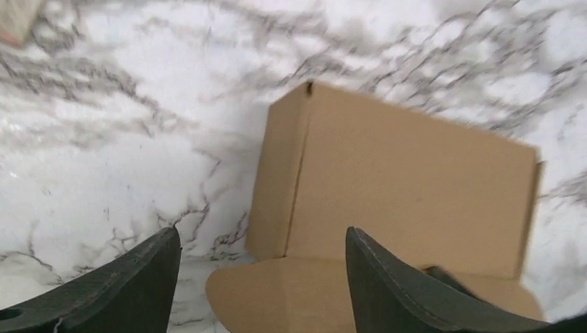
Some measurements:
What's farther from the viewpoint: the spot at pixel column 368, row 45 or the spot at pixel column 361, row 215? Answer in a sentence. Of the spot at pixel column 368, row 45 and the spot at pixel column 361, row 215, the more remote from the camera is the spot at pixel column 368, row 45.
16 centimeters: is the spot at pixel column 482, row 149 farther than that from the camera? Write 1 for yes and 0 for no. 1
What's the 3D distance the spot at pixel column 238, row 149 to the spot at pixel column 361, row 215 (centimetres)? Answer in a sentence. Measured point to point, the spot at pixel column 238, row 149 and the spot at pixel column 361, row 215 are 8.3 centimeters apart.
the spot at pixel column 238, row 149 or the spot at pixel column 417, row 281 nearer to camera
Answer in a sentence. Weighing the spot at pixel column 238, row 149 against the spot at pixel column 417, row 281 for camera distance, the nearer is the spot at pixel column 417, row 281.
